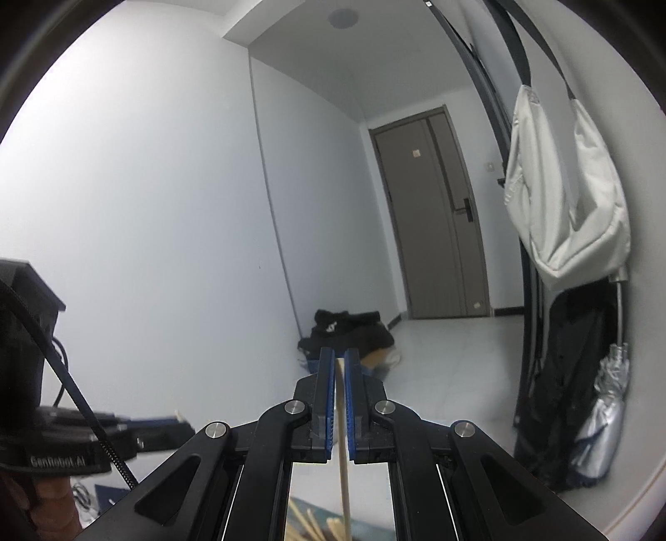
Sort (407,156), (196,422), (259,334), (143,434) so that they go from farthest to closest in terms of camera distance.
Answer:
(407,156), (259,334), (196,422), (143,434)

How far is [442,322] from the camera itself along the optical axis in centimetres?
230.6

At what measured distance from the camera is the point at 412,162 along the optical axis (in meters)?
2.220

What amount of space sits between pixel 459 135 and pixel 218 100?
200.4cm

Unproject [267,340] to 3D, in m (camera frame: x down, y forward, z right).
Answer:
(0.263, 1.262, -0.372)

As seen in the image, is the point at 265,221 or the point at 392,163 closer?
the point at 265,221

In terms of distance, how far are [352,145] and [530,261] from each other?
206.2 centimetres

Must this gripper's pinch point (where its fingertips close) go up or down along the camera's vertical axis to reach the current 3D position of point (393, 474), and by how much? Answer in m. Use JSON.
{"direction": "down", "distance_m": 0.019}

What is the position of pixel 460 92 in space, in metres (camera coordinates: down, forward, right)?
(-1.862, 1.701, 1.138)

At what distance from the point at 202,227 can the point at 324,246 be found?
879mm

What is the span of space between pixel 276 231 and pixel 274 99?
39.31 inches

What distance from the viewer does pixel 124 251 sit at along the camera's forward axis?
2.343 feet

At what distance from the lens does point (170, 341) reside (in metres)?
0.855

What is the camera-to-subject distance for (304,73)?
1.668 meters

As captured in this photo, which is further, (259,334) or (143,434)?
(259,334)

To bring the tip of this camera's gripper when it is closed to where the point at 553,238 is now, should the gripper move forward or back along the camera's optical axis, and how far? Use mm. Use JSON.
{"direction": "forward", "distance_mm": 123}

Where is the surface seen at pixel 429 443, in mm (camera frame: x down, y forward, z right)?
(46, 63, 27)

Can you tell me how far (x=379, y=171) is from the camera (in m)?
2.401

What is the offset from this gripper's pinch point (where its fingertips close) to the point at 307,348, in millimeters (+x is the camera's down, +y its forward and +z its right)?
(287, 1238, -180)

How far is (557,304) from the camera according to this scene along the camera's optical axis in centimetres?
33.6

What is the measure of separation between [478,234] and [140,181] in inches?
96.54

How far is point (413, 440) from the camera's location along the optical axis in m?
0.065

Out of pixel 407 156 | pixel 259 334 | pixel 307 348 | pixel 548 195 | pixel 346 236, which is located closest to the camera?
pixel 548 195

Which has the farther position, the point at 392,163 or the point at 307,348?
the point at 392,163

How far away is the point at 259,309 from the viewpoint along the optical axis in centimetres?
124.3

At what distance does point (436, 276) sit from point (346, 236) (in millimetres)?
1034

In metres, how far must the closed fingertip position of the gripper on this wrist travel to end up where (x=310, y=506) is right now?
0.442
